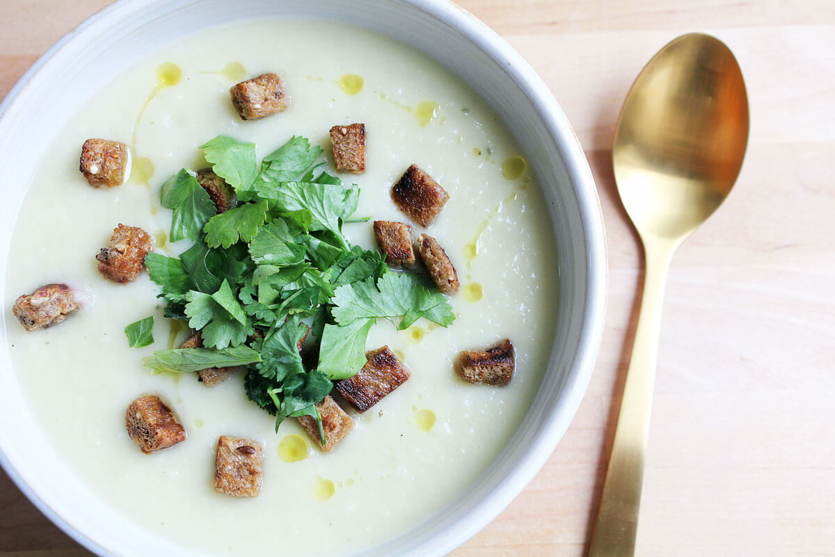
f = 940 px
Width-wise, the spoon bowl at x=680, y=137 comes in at 4.1 cm.
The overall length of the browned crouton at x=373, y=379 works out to 1.9 cm.
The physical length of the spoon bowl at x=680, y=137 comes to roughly 6.6 cm.
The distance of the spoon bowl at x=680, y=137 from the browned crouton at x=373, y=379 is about 12.6 cm.
